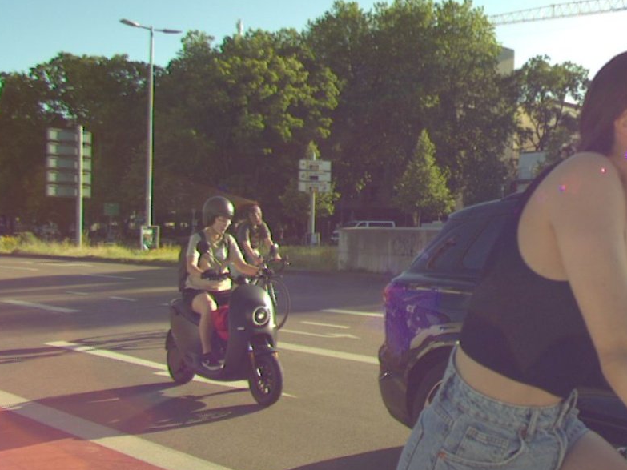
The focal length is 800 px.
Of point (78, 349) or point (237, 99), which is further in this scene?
point (237, 99)

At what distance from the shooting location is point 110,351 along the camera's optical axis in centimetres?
974

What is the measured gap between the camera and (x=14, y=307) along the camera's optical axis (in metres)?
15.1

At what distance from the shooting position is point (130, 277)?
73.5ft

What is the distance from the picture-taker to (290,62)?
6781 centimetres

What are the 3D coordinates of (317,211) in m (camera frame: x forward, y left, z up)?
(48.72, -0.40, 1.39)

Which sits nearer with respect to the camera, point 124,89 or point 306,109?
point 306,109

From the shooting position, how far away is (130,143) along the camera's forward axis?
80.9 metres

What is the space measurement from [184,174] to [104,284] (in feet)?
158

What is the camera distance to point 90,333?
11.6m

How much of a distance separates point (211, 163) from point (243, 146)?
127 inches

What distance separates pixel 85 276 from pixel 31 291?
15.3 feet

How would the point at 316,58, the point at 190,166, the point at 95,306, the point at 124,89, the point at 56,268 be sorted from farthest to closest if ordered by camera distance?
the point at 124,89 → the point at 316,58 → the point at 190,166 → the point at 56,268 → the point at 95,306

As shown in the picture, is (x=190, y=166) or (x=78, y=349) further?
(x=190, y=166)

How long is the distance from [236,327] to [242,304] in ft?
0.61

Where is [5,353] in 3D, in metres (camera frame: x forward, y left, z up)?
(9.86, 3.34, -1.27)

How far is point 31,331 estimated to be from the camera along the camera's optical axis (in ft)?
38.5

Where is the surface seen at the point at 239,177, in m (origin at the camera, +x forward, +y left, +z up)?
(72.83, 6.12, 4.99)

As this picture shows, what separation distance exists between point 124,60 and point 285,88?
24.1 metres

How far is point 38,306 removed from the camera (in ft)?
50.1

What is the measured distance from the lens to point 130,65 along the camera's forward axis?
84907 millimetres

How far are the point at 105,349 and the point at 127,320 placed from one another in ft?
9.23

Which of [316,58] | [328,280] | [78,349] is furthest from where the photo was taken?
[316,58]
